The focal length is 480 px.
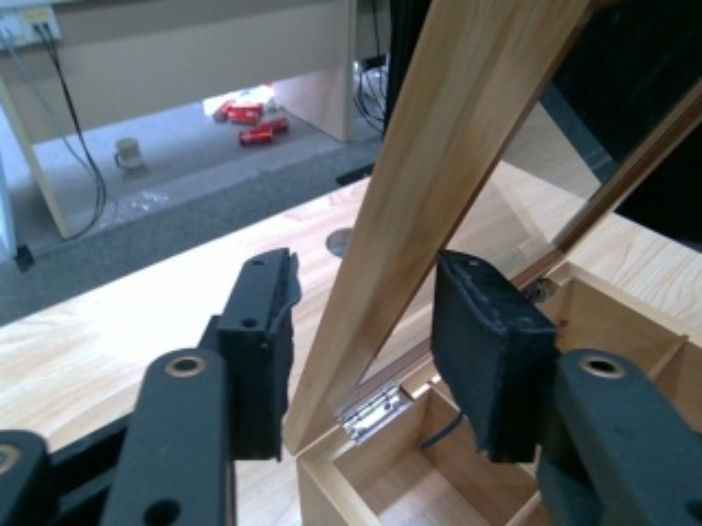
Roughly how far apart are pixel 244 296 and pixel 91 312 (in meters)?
0.365

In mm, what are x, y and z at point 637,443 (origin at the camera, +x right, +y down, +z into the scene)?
(31, 20, 54)

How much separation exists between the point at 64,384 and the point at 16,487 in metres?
0.334

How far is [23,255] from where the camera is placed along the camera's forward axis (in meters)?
1.448

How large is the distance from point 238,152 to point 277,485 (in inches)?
74.29

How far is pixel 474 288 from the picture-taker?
8.3 centimetres

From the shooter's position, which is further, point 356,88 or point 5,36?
point 356,88

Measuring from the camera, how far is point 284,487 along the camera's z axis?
281 mm

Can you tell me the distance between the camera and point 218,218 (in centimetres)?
164.1

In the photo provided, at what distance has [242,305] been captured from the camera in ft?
0.256

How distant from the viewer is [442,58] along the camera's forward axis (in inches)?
2.89

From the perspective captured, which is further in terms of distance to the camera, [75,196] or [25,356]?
[75,196]

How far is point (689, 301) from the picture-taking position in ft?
1.349

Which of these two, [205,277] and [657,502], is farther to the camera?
[205,277]

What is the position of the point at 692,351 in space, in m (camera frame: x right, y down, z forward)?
(0.193, 0.050, 0.281)

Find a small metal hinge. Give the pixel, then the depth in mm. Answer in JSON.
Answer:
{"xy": [374, 406], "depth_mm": 241}

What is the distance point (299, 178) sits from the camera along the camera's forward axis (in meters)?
1.857

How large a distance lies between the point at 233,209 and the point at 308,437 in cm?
155.0
